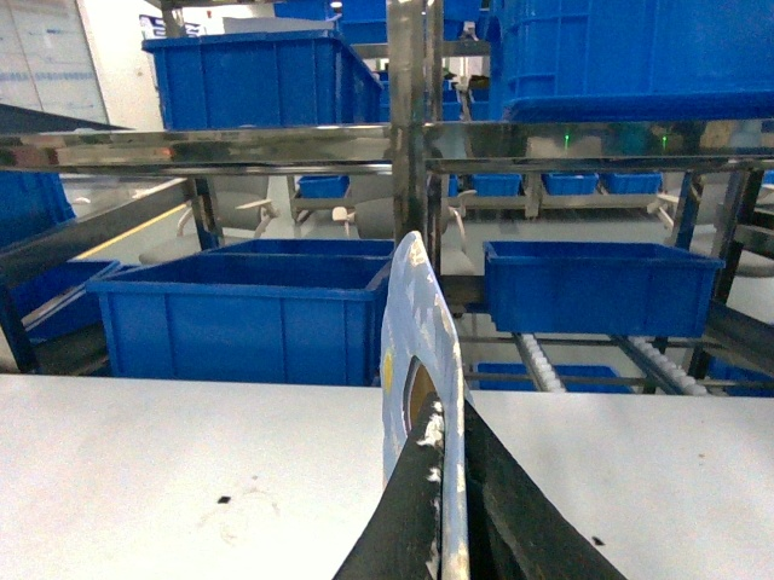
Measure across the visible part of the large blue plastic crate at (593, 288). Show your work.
True size ≈ 47.1 cm
Opposite edges: (485, 286), (710, 291)
Size in the image = √((710 - 485)² + (291 - 286)²) = 225 px
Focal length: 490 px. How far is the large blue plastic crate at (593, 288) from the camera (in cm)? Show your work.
Distance from the camera = focal length × true size / size in the image = 490 × 47.1 / 225 = 102.6 cm
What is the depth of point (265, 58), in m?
0.82
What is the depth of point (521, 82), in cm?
52.6
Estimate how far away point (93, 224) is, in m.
1.01
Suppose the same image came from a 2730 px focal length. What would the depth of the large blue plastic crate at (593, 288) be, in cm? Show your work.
Distance from the camera = focal length × true size / size in the image = 2730 × 47.1 / 225 = 571.5 cm
